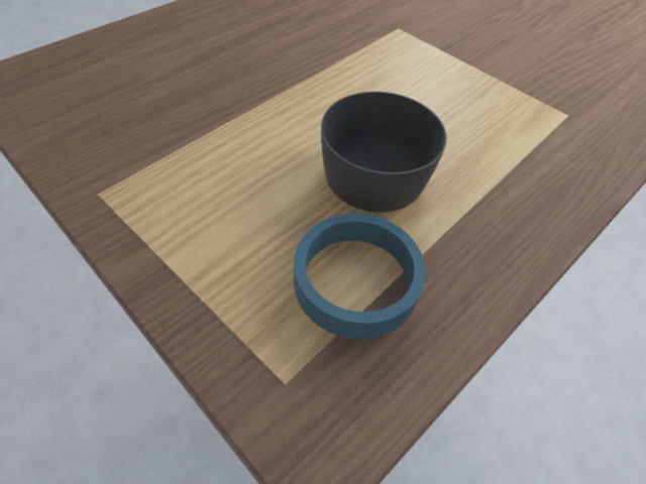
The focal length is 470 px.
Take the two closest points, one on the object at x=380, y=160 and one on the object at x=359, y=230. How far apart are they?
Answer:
2.0 cm
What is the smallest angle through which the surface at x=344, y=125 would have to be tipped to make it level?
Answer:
82°
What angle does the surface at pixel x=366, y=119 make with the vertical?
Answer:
8°
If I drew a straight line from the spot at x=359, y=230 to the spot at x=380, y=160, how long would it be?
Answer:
8.9 cm
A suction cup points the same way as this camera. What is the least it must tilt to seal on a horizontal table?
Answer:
37°
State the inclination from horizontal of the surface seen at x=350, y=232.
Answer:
90°
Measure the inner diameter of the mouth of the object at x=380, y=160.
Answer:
9.7 cm
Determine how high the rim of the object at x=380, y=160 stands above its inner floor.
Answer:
4.5 cm
